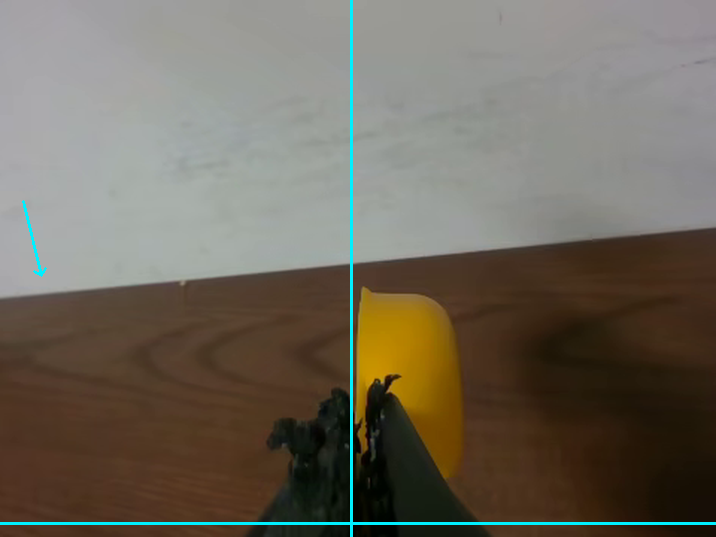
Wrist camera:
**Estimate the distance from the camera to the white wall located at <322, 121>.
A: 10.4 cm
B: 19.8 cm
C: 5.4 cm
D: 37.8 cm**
D: 37.8 cm

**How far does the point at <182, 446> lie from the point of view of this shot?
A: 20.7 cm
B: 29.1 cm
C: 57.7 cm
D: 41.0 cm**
D: 41.0 cm

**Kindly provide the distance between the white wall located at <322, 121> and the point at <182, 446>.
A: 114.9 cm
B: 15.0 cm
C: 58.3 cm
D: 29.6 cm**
D: 29.6 cm

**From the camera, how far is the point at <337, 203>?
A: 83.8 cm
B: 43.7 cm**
B: 43.7 cm

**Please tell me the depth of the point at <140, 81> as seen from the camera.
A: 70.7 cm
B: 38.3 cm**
B: 38.3 cm

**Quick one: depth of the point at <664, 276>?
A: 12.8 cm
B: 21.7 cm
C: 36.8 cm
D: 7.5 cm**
C: 36.8 cm

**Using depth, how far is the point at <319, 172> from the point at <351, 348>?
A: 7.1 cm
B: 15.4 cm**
B: 15.4 cm

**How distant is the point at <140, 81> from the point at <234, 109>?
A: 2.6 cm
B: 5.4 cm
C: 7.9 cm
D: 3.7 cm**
C: 7.9 cm

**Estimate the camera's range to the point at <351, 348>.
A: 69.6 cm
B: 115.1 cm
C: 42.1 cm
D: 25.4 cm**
C: 42.1 cm

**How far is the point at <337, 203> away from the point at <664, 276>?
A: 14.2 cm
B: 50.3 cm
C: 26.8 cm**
C: 26.8 cm

